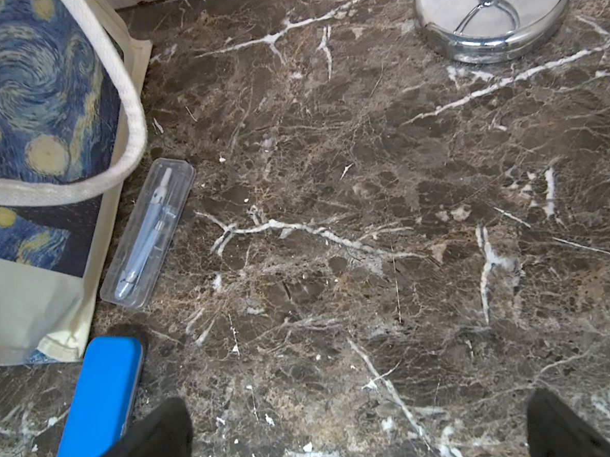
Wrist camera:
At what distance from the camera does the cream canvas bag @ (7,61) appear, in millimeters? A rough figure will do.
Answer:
237 mm
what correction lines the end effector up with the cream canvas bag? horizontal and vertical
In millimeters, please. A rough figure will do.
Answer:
242 mm to the left, then 71 mm up
